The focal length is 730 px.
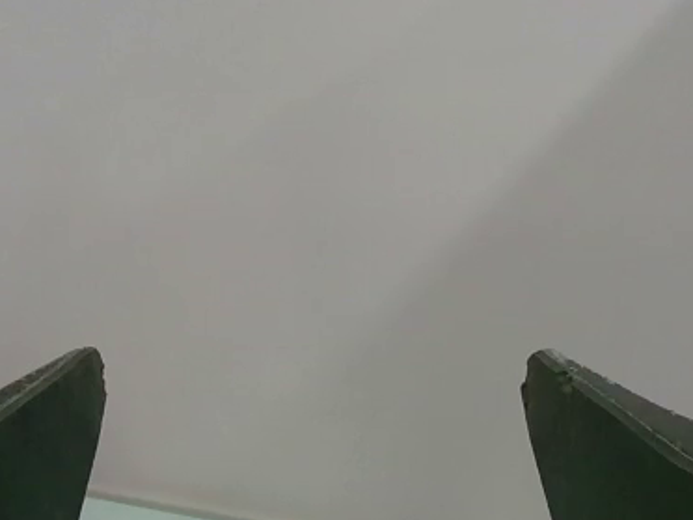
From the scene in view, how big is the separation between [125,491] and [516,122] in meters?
0.756

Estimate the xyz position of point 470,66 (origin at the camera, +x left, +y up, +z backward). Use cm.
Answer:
(-12.6, 19.8, -75.8)

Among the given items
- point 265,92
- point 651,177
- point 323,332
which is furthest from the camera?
point 323,332

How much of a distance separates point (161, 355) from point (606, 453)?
91.3cm

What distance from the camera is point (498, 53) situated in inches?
29.41

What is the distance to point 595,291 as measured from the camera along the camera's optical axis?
30.98 inches

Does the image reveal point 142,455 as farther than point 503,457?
Yes

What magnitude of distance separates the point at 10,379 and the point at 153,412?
24.4 cm

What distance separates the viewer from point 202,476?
100.8cm

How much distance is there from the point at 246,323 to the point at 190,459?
236 mm

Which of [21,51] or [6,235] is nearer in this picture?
[21,51]

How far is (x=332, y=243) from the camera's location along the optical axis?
855mm

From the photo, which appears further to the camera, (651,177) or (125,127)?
(125,127)

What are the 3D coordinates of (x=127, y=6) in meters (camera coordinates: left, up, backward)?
(0.255, 0.295, -0.845)

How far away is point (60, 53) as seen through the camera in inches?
34.92

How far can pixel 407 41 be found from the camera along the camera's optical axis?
2.522 ft

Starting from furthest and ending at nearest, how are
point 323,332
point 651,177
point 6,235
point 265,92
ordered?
point 6,235, point 323,332, point 265,92, point 651,177

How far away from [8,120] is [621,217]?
2.484 feet

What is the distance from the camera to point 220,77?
2.746 ft

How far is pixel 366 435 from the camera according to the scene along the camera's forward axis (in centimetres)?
91.5

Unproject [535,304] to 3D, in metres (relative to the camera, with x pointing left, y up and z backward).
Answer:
(-0.207, -0.049, -0.809)

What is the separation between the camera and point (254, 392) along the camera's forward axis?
0.943m

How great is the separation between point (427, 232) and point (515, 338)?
155 mm
